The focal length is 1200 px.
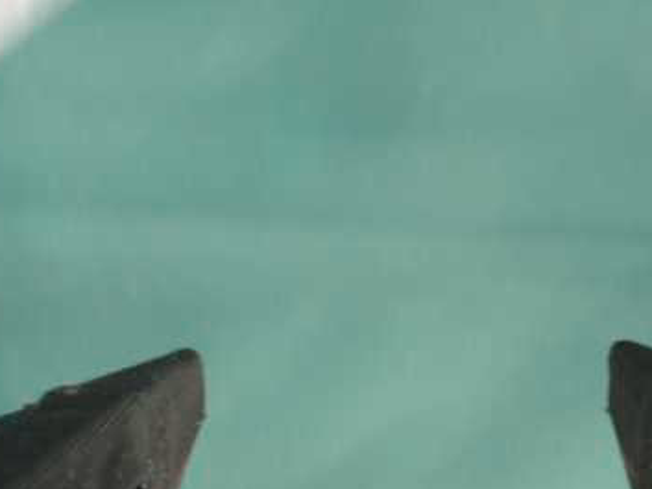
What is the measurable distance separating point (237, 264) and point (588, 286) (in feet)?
0.361

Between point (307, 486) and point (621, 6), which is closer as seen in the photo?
point (621, 6)

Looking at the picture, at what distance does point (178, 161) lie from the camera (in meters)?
0.368

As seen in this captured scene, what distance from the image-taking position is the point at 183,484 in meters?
0.411

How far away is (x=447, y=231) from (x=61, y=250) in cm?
12.0

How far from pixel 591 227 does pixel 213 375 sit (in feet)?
0.430

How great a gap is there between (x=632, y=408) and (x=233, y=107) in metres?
0.232

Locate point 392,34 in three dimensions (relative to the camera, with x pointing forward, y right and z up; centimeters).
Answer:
(34.8, 1.9, 6.0)

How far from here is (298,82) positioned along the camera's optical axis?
1.168ft

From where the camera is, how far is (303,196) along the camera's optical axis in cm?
36.9

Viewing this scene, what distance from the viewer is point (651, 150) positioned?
1.163 ft

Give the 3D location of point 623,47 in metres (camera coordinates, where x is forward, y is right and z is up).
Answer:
(0.344, 0.085, 0.057)

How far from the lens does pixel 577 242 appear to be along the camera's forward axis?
1.205 ft

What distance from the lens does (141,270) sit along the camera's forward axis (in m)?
0.382

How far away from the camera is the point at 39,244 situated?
15.02 inches

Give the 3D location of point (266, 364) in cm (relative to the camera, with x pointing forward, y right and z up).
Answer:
(39.1, -1.9, -3.9)

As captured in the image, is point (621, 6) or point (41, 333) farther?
point (41, 333)

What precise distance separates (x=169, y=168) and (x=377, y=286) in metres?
0.073

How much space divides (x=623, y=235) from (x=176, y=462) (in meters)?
0.237

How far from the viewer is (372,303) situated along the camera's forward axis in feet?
1.248
